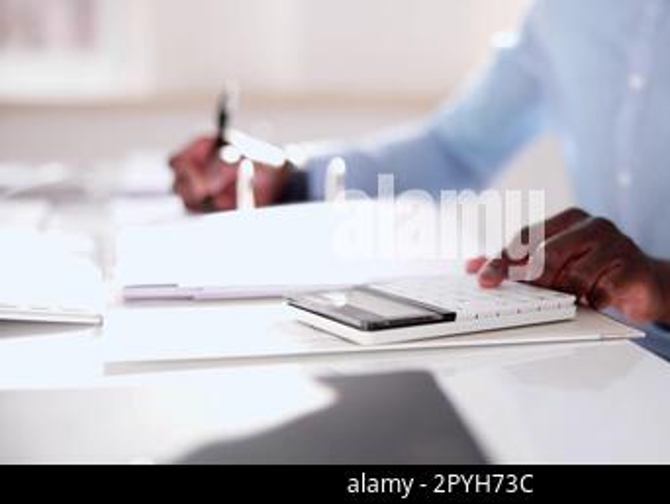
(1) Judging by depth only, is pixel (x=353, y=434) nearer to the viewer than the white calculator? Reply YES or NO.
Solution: YES
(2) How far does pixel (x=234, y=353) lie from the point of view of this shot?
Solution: roughly 86.5 cm
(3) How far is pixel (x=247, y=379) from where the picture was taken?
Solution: roughly 83.5 cm
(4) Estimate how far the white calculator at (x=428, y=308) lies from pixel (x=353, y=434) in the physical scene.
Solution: roughly 14.5 cm
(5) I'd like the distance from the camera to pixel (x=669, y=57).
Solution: roughly 131.3 cm
